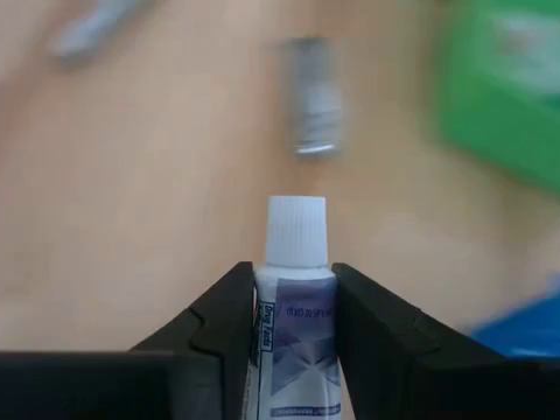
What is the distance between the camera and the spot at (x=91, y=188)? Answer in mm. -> 148
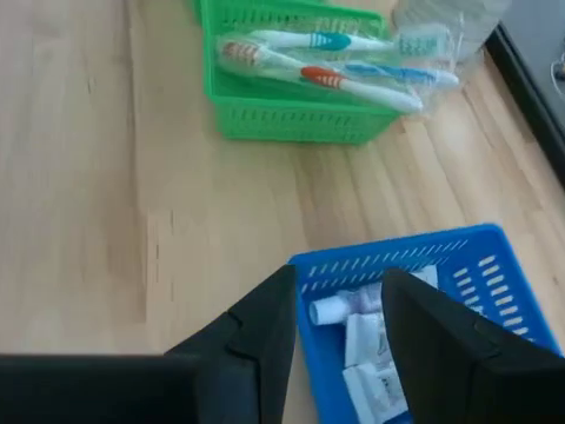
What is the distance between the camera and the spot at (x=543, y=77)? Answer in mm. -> 1870
